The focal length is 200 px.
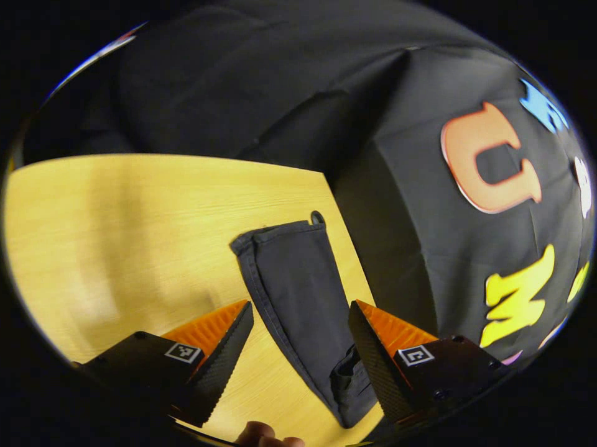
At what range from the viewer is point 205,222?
272 mm

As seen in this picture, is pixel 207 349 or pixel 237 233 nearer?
pixel 207 349

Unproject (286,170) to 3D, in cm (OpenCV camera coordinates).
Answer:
(-2.9, -14.9, 47.4)

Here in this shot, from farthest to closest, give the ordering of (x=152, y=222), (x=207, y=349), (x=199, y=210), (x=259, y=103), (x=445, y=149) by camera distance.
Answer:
(x=259, y=103), (x=445, y=149), (x=199, y=210), (x=152, y=222), (x=207, y=349)

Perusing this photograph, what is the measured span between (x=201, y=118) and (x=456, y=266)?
90.5 cm

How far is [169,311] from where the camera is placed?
177mm

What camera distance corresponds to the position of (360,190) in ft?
1.643

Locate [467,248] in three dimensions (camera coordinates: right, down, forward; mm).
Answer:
(416, 67, 355)

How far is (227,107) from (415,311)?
91.3cm

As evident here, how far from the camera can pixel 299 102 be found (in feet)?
1.703

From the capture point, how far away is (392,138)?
1.368ft

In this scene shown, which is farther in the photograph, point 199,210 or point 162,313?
point 199,210

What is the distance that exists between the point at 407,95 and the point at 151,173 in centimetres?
60.2

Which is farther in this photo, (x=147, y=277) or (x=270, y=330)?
(x=270, y=330)

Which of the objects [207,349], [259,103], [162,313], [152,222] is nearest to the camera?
[207,349]

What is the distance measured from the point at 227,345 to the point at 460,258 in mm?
528

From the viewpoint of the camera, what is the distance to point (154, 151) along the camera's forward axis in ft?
1.730

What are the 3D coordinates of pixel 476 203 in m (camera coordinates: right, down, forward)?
(0.420, -0.056, 0.329)

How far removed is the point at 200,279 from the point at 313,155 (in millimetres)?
535

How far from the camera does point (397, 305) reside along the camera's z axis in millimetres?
488

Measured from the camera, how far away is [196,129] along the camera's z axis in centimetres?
54.1

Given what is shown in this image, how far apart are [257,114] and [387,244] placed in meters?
0.597

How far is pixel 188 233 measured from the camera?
0.243 metres
